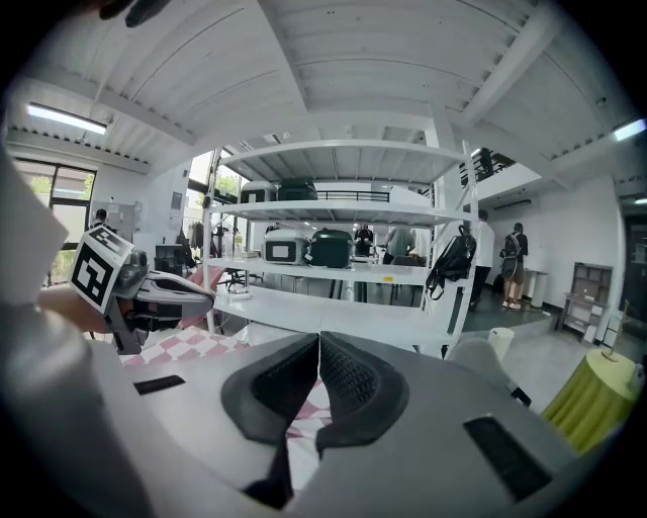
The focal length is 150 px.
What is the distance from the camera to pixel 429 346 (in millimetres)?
1208

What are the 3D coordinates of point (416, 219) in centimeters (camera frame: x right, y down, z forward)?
(73.1, -28.0, 105.6)

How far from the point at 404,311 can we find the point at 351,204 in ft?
3.661

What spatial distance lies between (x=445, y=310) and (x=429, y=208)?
1021 millimetres

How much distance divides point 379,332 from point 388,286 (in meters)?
3.107

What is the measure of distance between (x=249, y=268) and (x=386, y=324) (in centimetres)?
108.3

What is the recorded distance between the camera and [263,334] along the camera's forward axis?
4.908 feet

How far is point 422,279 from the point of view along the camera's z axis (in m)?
0.810

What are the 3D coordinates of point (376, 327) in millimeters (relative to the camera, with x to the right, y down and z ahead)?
(397, 515, 1003)

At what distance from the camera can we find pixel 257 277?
11.055 feet

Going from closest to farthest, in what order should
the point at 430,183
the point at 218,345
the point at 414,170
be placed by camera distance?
the point at 218,345 < the point at 414,170 < the point at 430,183

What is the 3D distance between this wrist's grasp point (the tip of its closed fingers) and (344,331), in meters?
0.956

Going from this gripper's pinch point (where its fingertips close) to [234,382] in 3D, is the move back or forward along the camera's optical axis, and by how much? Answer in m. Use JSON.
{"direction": "back", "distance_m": 0.062}

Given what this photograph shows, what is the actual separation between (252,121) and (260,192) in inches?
53.63

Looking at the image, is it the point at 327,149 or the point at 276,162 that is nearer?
the point at 327,149

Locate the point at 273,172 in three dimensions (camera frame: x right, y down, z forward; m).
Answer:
(-0.449, -0.782, 1.310)

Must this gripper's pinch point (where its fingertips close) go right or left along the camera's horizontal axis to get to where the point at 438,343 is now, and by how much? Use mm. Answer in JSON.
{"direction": "right", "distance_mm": 814}

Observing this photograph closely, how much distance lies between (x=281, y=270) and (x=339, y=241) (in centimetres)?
42.5

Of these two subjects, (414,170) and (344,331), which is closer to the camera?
(344,331)

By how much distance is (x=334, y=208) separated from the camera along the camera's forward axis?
2.902ft

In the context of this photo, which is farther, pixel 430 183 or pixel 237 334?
pixel 237 334

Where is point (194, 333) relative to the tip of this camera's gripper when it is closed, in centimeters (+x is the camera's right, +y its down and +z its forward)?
(-55.9, 29.6, 41.9)

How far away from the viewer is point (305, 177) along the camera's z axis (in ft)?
4.783

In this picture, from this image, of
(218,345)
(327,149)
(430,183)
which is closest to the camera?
(218,345)

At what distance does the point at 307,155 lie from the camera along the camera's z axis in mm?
1033

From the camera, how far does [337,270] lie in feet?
3.037

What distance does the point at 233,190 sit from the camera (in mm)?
5042
